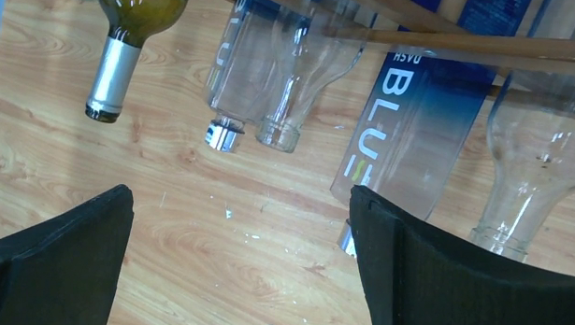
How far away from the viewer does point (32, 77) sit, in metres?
0.576 metres.
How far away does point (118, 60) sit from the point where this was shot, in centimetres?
31.2 centimetres.
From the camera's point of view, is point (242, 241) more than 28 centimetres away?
Yes.
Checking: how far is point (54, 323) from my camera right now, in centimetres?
9.0 centimetres.
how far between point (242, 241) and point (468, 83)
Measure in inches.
11.1 inches.
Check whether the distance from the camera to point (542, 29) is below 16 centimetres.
No.
